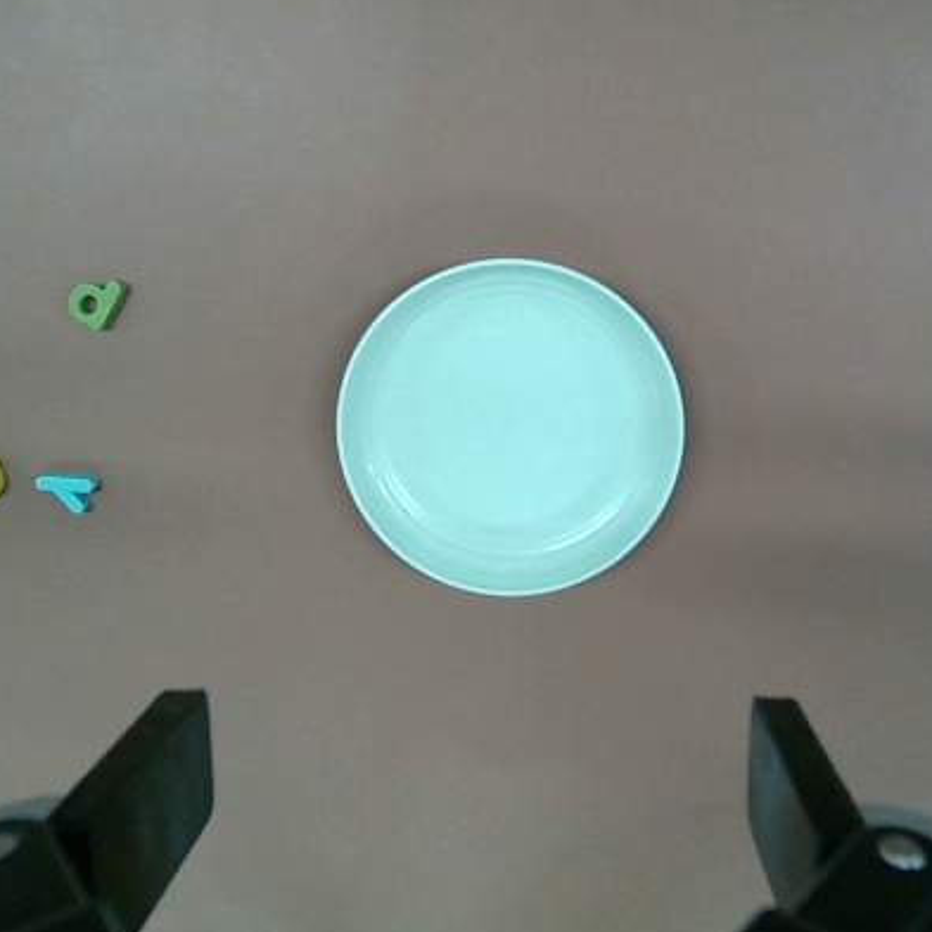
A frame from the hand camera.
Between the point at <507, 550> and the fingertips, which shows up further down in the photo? the fingertips
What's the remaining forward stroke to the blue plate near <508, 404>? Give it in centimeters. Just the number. 38.1
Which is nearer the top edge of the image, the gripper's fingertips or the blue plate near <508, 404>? the blue plate near <508, 404>
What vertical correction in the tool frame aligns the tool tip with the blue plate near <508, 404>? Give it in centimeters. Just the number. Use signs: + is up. +0.3
